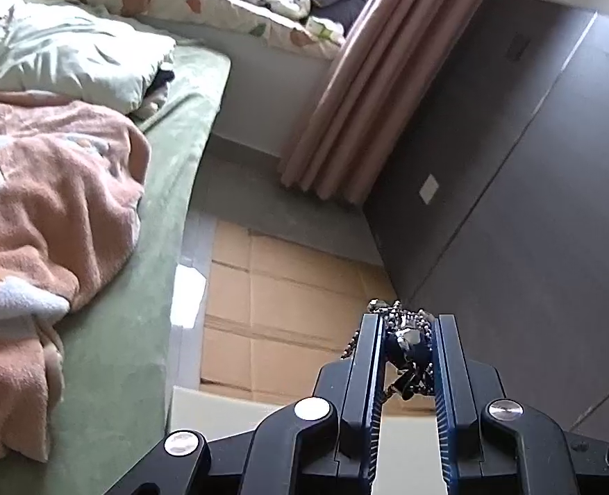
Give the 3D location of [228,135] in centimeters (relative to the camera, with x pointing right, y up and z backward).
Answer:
(-35.3, 48.7, -184.1)

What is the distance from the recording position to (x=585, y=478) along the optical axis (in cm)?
5.3

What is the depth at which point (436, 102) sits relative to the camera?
1.667 m

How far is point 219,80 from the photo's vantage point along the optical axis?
1288mm

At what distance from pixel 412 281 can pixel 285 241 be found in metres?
0.488

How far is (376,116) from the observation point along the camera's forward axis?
1701 mm

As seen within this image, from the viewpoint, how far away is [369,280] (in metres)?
1.596

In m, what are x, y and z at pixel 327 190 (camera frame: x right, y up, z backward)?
(0.098, 0.245, -1.845)

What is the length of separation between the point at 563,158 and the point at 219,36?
4.440 ft

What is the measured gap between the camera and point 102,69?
0.731m

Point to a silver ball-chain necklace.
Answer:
[403,324]

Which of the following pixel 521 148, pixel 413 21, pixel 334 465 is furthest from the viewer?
pixel 413 21

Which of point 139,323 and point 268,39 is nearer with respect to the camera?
point 139,323

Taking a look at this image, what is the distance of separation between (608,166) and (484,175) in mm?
472

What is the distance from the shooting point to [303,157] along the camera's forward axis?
1.753 meters

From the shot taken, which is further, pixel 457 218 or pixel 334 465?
pixel 457 218

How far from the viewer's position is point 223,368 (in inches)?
40.62

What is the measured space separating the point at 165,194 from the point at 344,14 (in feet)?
4.630
